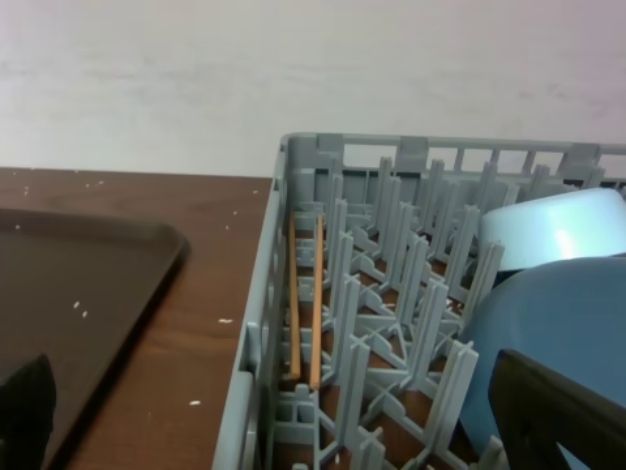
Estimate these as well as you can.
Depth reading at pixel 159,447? Approx. 10.1 inches
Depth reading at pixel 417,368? Approx. 11.6 inches
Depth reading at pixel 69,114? Approx. 22.5 inches
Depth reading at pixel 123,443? Approx. 10.0 inches
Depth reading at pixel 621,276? Approx. 9.9 inches
